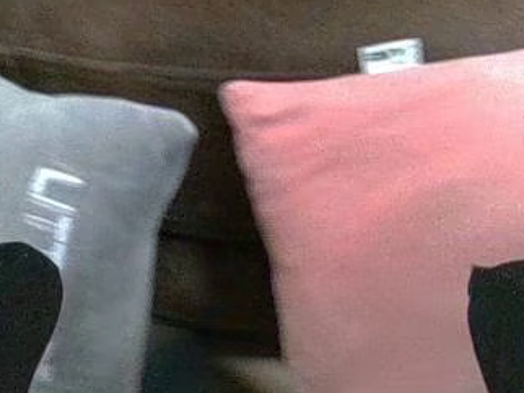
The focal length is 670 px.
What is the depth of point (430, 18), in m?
0.356
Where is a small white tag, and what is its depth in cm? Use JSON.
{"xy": [389, 52], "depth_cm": 35.3}
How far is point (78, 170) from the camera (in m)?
0.318
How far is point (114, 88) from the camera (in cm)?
39.5
